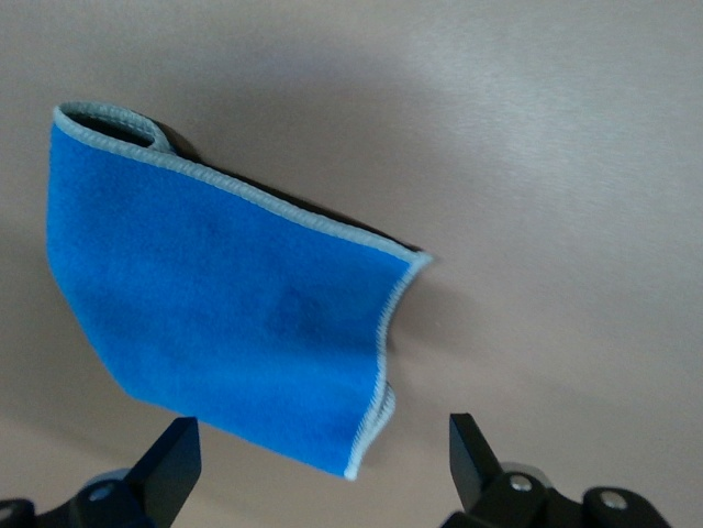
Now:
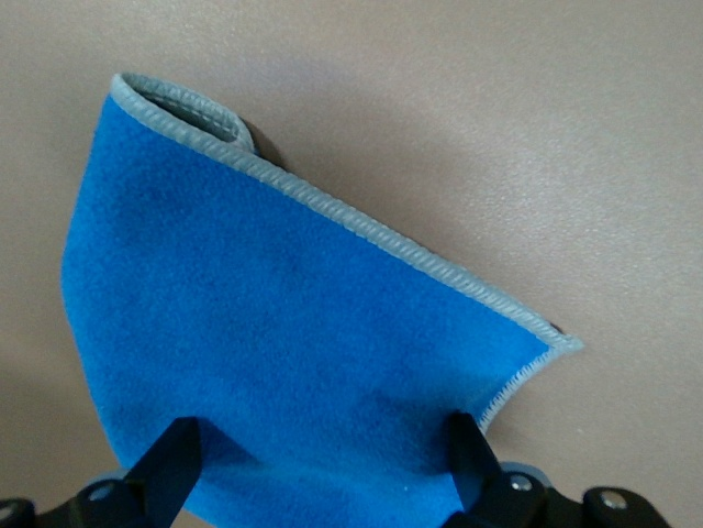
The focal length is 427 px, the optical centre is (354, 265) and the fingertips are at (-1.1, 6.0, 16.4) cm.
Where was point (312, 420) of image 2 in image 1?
[242, 335]
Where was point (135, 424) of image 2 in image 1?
[124, 357]
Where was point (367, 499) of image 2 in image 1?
[295, 385]
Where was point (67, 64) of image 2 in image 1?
[10, 91]
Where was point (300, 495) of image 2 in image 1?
[250, 390]
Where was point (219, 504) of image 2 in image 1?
[195, 404]
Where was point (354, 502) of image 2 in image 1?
[288, 389]
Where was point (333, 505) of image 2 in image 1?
[275, 394]
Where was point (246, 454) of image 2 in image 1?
[204, 367]
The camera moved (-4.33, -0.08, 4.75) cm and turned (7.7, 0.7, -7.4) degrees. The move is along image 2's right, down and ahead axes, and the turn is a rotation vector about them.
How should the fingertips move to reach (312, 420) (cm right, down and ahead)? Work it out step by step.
Match in image 1: (242, 335)
Lens distortion: small
Without the rotation = (242, 335) rotated by (-7.7, -0.7, 7.4) degrees = (221, 380)
Parallax in x = 221 - 312 = -91 px
Pixels from centre = 221 - 354 = -133 px
Depth = (focal length · move right - pixels from centre · move ahead) / parallax = (427 · (-4.33) - (-133) · 4.75) / (-91) = (-1848.91 - (-631.75)) / (-91) = -1217.16 / (-91) = 13.4 cm
Right of the camera = (x - centre x) · depth / focal length = (312 - 354) · 13.4 / 427 = -1.3 cm
Down from the camera = (y - centre y) · depth / focal length = (420 - 265) · 13.4 / 427 = 4.9 cm
Offset = (right, down, depth) - fingertips = (-1.3, 4.9, 13.4) - (-1.1, 6.0, 16.4) = (-0.2, -1.1, -3.0) cm
Between the fingers? maybe
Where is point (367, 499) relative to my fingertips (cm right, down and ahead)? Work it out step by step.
Match in image 1: (295, 385)
Lens distortion: small
Without the rotation = (295, 385) rotated by (-7.7, -0.7, 7.4) degrees = (267, 440)
Parallax in x = 267 - 367 = -100 px
Pixels from centre = 267 - 354 = -87 px
Depth = (focal length · move right - pixels from centre · move ahead) / parallax = (427 · (-4.33) - (-87) · 4.75) / (-100) = (-1848.91 - (-413.25)) / (-100) = -1435.66 / (-100) = 14.4 cm
Right of the camera = (x - centre x) · depth / focal length = (367 - 354) · 14.4 / 427 = 0.4 cm
Down from the camera = (y - centre y) · depth / focal length = (499 - 265) · 14.4 / 427 = 7.9 cm
Offset = (right, down, depth) - fingertips = (0.4, 7.9, 14.4) - (-1.1, 6.0, 16.4) = (1.5, 1.9, -2.0) cm
Between the fingers? maybe
